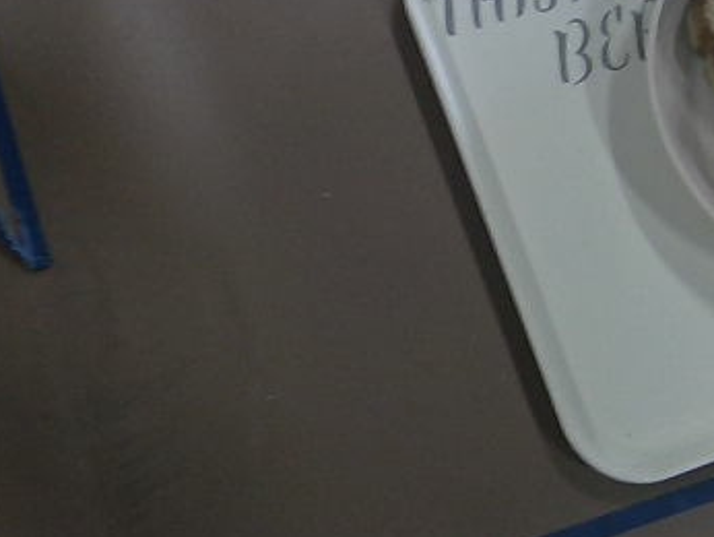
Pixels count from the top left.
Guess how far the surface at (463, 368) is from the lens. 42.2 centimetres
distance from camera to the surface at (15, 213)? 41.7 centimetres
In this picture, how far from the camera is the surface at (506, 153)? 44.0 centimetres
